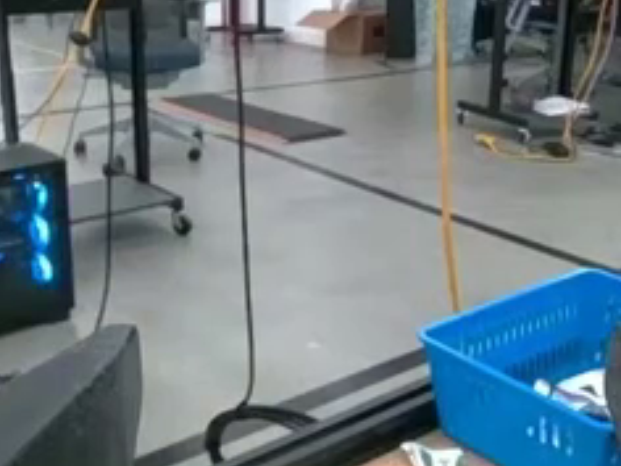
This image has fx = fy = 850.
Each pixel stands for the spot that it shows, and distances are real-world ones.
direct distance the point at (x=159, y=43)–the point at (x=427, y=283): 1.1 m
depth to the point at (x=159, y=43): 2.6 m
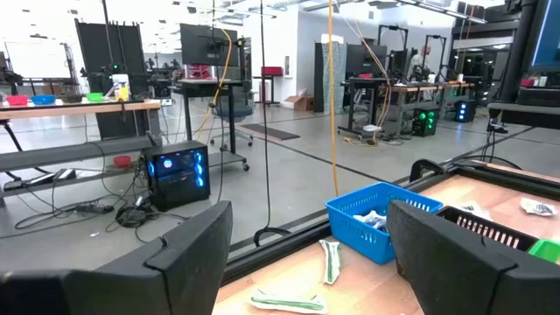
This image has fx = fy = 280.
direct distance the point at (x=458, y=133)–the point at (x=321, y=130): 1.7 m
depth to the point at (x=147, y=190): 2.1 m
